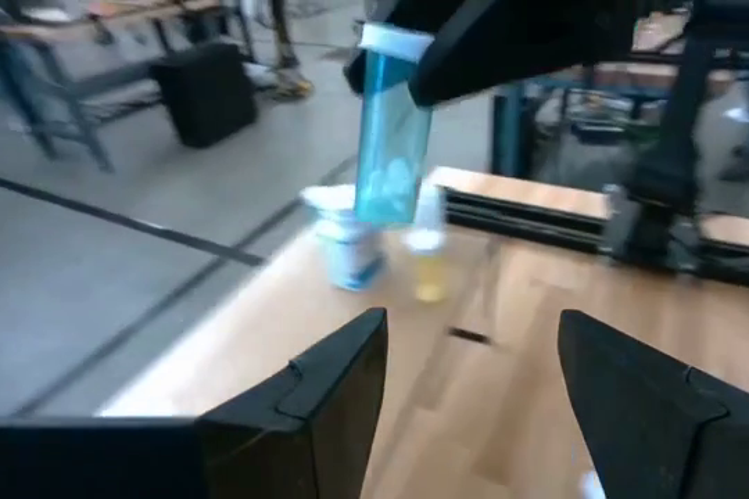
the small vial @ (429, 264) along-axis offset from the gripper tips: 10 inches
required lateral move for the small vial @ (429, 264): left
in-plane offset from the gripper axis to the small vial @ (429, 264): left by 1 inch and down by 3 inches
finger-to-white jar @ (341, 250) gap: 11 inches
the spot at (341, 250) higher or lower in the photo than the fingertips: higher
